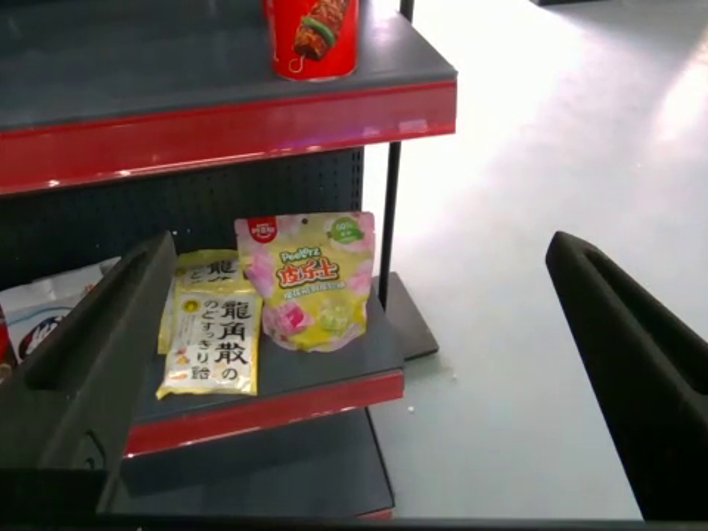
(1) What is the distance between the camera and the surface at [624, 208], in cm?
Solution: Around 183.0 cm
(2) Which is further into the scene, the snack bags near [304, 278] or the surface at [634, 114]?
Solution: The surface at [634, 114]
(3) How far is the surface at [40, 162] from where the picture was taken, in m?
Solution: Around 0.318 m
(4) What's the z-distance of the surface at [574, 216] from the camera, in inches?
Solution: Around 70.4 in
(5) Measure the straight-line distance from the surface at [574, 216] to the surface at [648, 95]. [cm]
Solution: Around 103.9 cm
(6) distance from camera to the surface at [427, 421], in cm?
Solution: Around 120.2 cm
